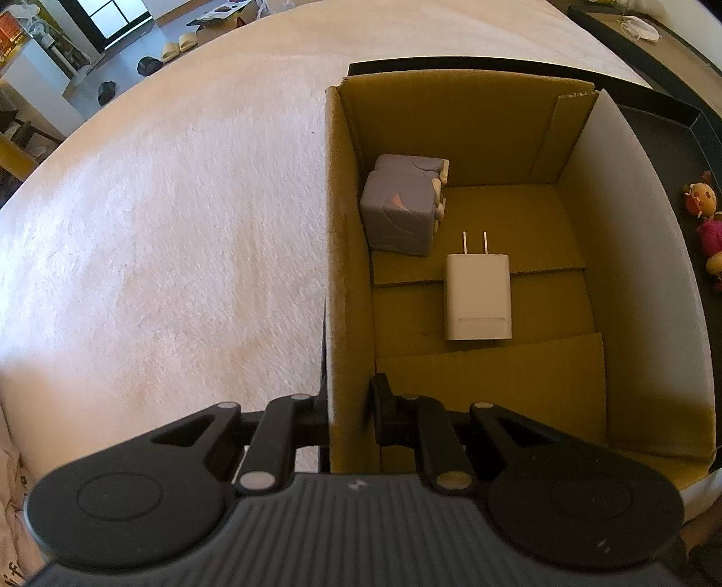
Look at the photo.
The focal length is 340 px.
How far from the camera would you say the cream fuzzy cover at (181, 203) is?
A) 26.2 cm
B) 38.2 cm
A
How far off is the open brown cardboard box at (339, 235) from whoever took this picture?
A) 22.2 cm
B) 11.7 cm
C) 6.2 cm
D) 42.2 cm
B
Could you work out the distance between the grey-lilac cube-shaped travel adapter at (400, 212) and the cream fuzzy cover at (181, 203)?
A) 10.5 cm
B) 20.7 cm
B
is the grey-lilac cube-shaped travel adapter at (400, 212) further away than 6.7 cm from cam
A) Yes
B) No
A
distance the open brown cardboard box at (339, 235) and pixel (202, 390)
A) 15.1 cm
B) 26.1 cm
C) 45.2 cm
A
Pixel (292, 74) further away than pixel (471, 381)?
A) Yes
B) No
A
